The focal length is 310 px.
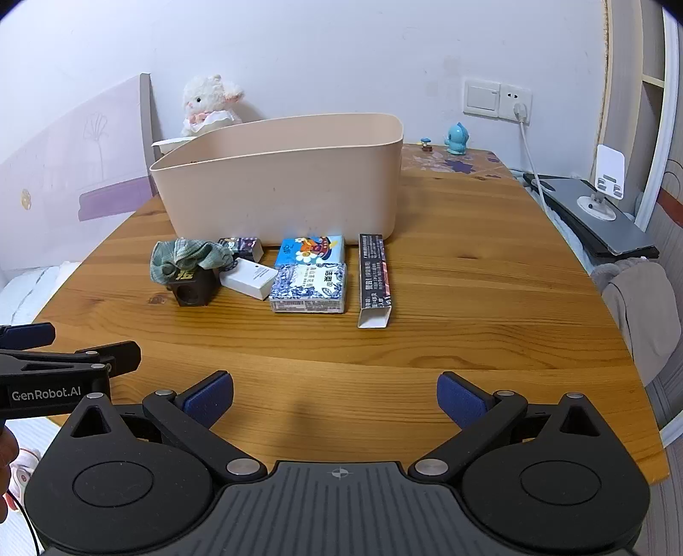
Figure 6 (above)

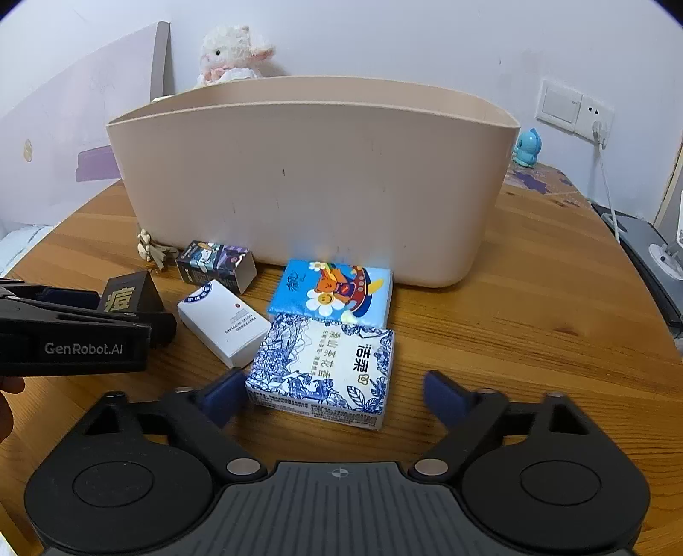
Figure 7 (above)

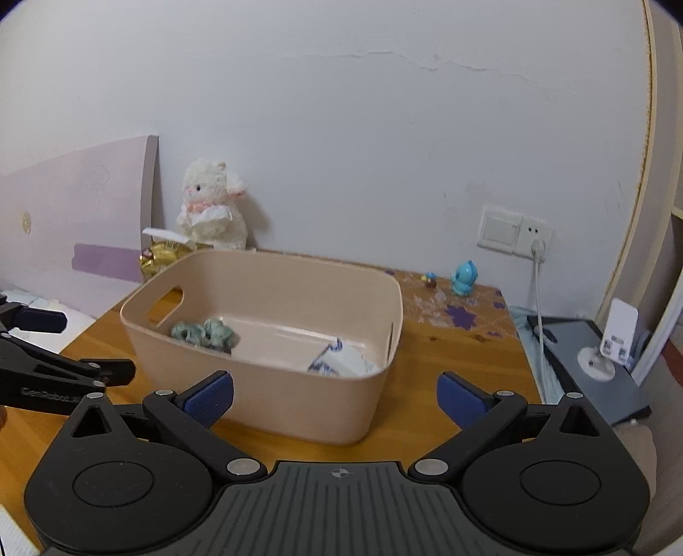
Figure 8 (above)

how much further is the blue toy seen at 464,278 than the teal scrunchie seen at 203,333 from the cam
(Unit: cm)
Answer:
Around 18.5 centimetres deeper.
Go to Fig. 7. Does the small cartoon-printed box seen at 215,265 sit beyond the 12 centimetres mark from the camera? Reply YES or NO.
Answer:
YES
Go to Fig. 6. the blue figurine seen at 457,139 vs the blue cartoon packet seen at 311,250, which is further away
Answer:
The blue figurine is farther.
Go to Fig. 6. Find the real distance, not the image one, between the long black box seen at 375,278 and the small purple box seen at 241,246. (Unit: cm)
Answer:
Just about 15.5 centimetres.
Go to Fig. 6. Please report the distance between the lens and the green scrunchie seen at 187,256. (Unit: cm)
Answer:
Depth: 27.0 centimetres.
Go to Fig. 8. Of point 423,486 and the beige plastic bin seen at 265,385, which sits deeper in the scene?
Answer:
The beige plastic bin seen at 265,385, by depth.
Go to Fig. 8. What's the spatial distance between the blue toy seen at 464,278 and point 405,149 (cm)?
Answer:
About 28.3 centimetres, straight-line.
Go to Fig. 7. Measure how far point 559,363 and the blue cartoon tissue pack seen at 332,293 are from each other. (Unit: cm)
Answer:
They're about 15.4 centimetres apart.
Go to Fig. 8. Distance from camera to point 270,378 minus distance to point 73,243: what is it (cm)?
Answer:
Roughly -49.6 centimetres.
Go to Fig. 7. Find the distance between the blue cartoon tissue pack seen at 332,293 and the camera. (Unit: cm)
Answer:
Roughly 17.8 centimetres.
